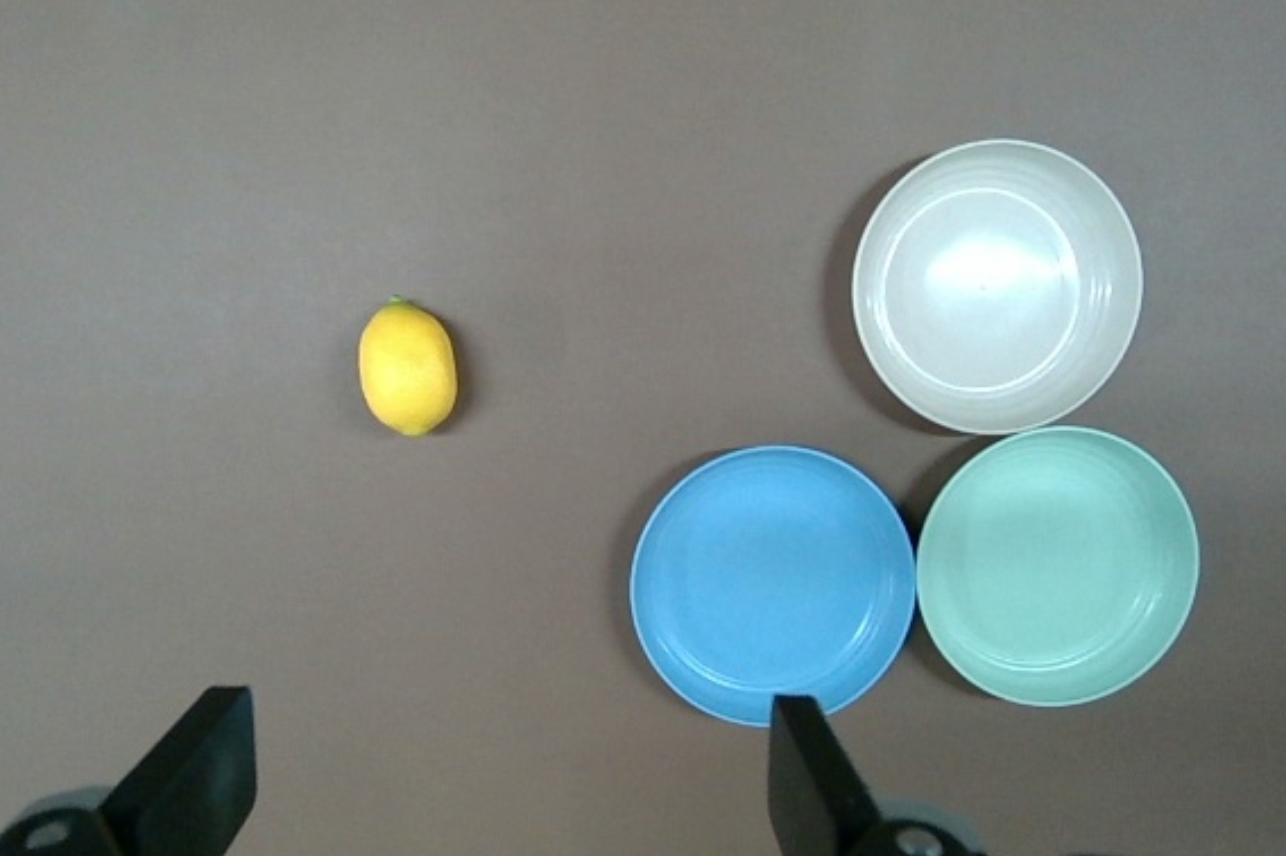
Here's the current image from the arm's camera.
### What's the grasp width for the lemon at (408, 361)?
5.9 centimeters

### The lemon at (408, 361), length end to end?
9.1 centimeters

